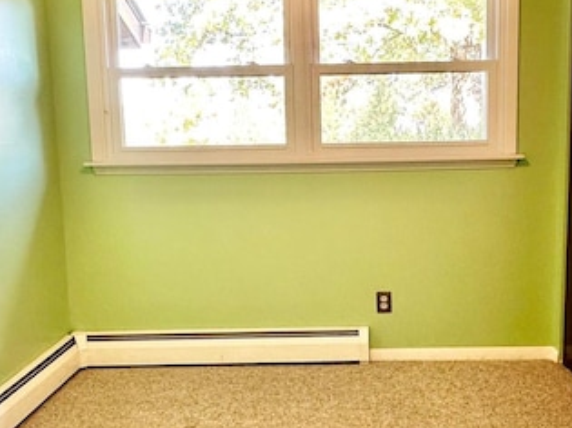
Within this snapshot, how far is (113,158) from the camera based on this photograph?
3178 mm

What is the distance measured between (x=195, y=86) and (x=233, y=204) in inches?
25.2

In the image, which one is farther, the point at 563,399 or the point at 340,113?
the point at 340,113

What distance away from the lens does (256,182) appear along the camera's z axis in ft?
10.3

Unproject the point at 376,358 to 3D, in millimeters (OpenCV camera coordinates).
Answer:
(498, 782, 3148)

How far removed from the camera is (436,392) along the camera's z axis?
273cm

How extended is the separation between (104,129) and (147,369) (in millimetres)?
1286

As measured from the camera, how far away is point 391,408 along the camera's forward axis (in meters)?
2.59

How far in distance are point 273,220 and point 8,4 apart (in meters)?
1.57

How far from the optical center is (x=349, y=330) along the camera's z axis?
3.15 meters

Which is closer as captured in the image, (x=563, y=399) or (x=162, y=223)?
(x=563, y=399)

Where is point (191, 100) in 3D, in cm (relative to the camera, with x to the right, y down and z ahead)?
(-48, -59, 313)

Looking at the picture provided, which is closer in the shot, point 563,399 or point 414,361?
point 563,399

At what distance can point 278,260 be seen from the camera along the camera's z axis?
317 centimetres

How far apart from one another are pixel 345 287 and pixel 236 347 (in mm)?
663

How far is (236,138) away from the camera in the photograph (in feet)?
10.3

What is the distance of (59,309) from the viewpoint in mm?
3195

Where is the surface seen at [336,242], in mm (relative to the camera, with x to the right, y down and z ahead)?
(278, 151, 3124)

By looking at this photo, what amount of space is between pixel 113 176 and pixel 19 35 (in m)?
0.79

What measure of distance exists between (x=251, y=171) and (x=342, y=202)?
0.50 metres

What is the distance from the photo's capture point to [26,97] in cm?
291
